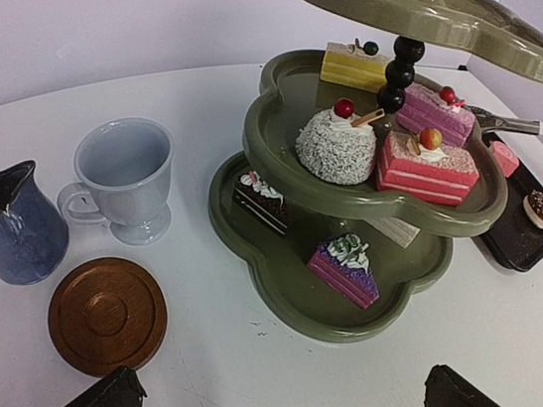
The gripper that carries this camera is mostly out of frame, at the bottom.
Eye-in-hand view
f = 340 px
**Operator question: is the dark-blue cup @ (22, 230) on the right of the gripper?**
no

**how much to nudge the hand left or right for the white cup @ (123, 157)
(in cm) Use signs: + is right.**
-15.4

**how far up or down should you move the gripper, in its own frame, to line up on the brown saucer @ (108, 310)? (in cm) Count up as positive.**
-9.7

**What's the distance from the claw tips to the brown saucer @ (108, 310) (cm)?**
22.8

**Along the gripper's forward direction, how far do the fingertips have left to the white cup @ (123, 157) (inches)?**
8.8

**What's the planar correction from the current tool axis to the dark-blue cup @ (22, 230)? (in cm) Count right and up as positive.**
(-22.8, -2.3)

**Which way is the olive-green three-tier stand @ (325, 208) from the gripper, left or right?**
right

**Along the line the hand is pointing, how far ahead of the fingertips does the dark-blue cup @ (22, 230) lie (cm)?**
14.0

